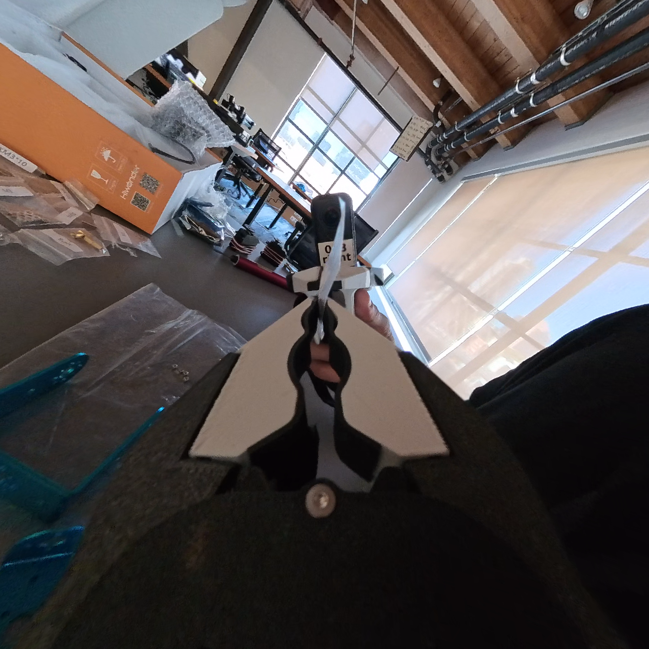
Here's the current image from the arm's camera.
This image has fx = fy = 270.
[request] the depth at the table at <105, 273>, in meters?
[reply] ~0.24 metres
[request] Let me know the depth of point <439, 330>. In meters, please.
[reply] ~2.98 metres
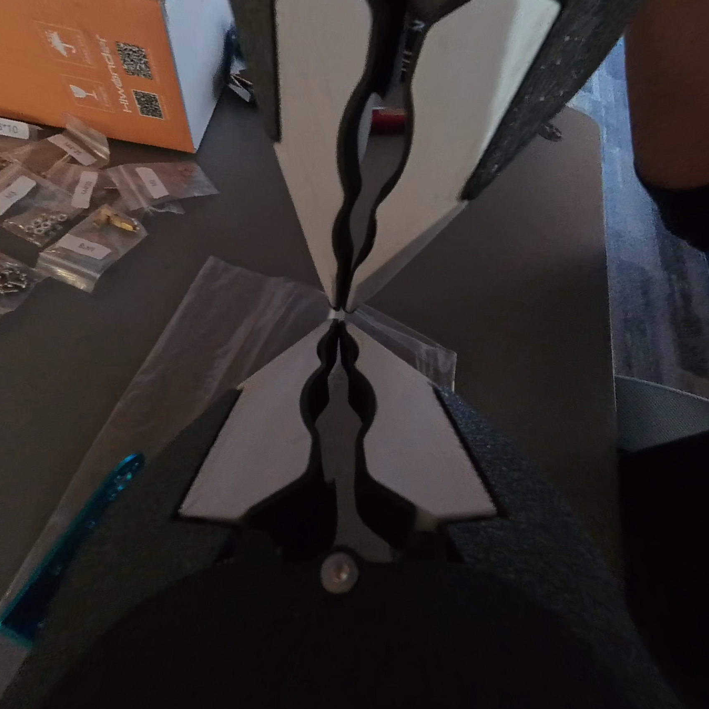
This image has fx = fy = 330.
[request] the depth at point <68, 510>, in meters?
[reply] ~0.14 metres
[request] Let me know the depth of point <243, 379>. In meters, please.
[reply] ~0.19 metres
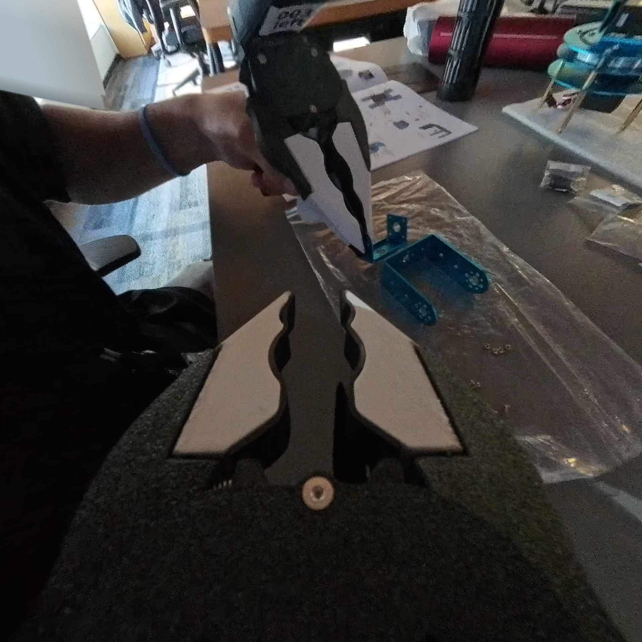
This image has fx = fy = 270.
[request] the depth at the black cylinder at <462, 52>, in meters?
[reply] ~0.37 metres
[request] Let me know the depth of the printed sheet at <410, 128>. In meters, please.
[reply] ~0.38 metres
